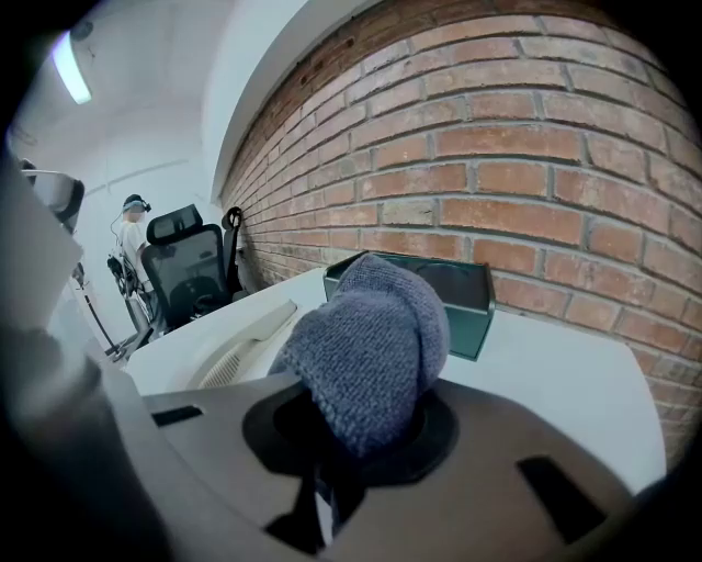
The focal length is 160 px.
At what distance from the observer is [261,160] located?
0.63 meters

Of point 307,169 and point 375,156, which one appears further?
point 307,169

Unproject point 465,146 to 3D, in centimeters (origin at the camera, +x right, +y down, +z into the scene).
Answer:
(17.3, -20.8, 18.7)

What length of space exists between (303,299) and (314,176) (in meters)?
0.36

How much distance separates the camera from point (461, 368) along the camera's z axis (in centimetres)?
16.0

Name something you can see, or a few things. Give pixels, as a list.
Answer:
- person [132,237]
- cloth [373,340]

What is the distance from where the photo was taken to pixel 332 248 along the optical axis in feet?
1.62

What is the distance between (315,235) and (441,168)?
414 millimetres

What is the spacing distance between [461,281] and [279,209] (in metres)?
0.72

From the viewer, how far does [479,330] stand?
147 millimetres

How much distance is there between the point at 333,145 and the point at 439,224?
32.5cm

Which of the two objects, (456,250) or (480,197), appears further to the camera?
(456,250)

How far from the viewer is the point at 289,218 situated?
2.033 ft

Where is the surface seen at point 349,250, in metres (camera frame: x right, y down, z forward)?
(-0.014, -0.080, 0.449)

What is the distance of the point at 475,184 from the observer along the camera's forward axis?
20.3 cm

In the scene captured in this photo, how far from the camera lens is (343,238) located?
0.45 meters

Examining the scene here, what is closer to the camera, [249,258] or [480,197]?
[480,197]

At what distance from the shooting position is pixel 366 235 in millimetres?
388
